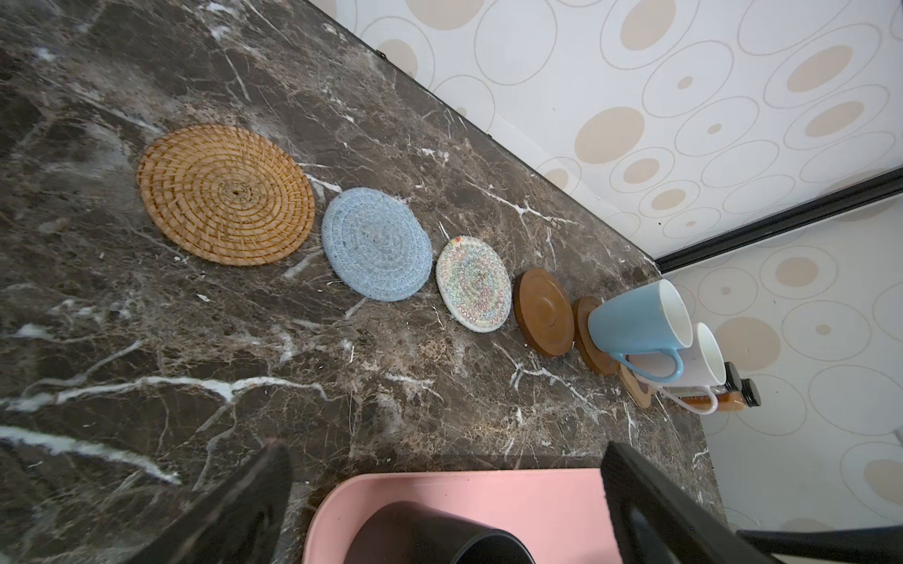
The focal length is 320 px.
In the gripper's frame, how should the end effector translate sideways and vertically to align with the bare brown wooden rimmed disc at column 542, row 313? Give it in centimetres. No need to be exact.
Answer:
To line the gripper up with the bare brown wooden rimmed disc at column 542, row 313 in its own frame, it should move 13 centimetres right and 13 centimetres down.
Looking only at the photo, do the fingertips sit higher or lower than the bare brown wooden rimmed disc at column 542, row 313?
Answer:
The fingertips are lower in the photo.
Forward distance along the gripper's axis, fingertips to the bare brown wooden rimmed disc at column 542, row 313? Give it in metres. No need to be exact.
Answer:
The bare brown wooden rimmed disc at column 542, row 313 is 0.28 metres ahead.
